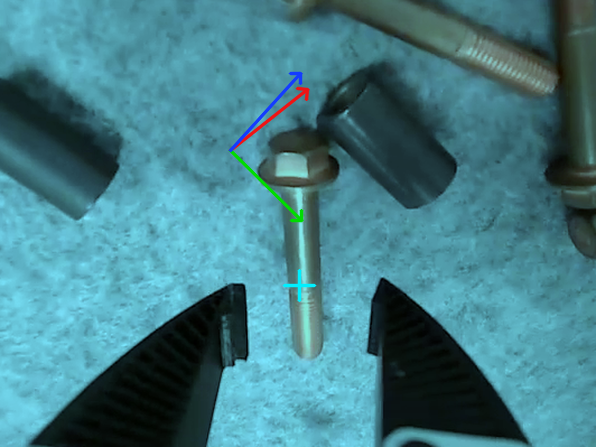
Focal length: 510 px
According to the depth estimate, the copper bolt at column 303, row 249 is 14cm from the camera.
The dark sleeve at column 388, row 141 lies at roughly 12cm from the camera.
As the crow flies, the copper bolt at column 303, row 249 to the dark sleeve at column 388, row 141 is 4cm.
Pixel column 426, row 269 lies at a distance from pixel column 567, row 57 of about 7cm.
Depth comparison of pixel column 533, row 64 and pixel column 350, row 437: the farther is pixel column 350, row 437.
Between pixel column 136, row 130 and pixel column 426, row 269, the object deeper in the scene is pixel column 426, row 269.
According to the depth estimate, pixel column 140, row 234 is 14cm from the camera.
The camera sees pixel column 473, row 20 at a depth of 12cm.
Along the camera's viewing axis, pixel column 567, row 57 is 12cm out.
